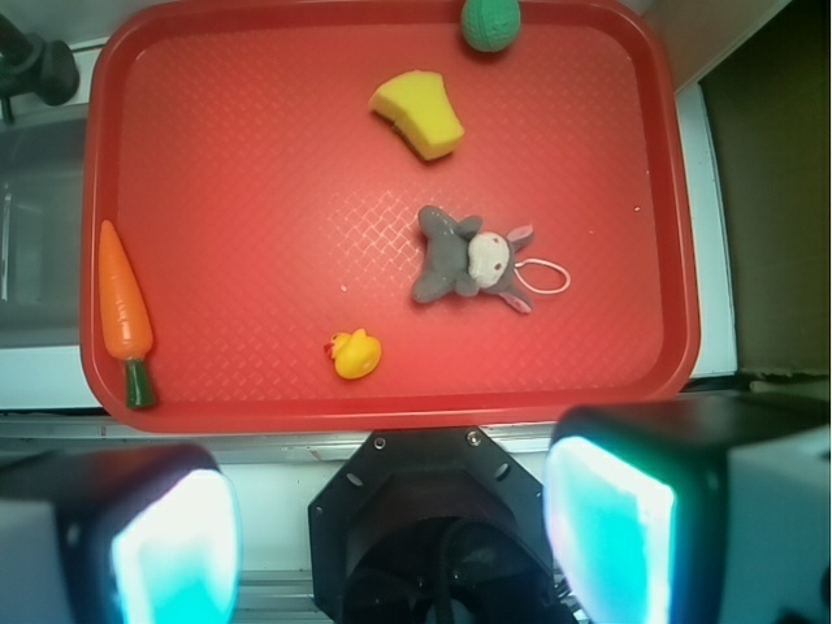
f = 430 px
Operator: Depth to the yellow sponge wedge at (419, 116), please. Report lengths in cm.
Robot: 26.9 centimeters
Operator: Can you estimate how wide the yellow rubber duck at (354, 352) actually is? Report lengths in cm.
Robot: 3.1 centimeters
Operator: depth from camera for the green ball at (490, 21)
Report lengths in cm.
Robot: 27.4 centimeters
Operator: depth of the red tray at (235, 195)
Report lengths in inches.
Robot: 11.5 inches
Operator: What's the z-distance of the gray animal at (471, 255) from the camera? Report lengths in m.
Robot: 0.257 meters
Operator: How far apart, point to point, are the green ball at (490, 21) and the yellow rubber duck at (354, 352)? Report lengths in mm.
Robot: 236 millimeters
